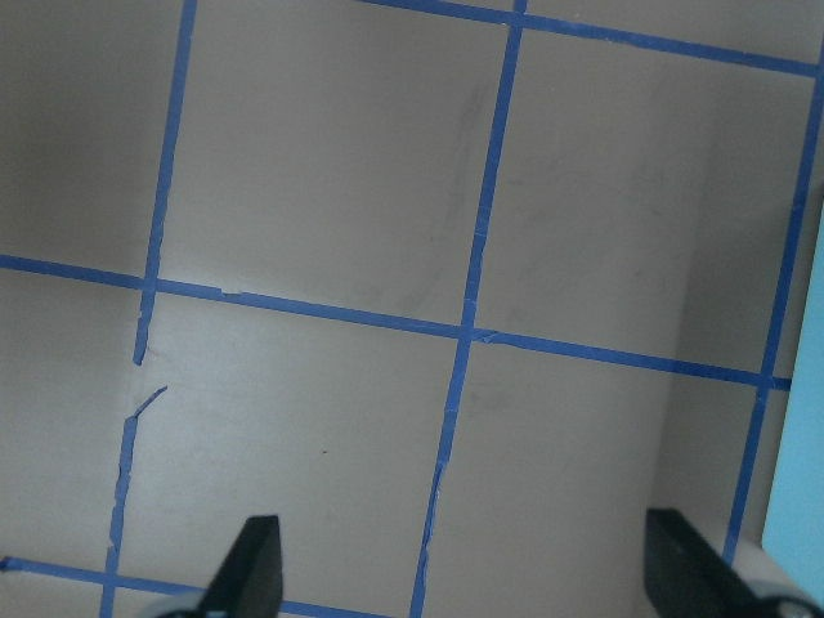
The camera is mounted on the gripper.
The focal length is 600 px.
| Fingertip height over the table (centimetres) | 30 |
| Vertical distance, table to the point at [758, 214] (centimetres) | 0 |
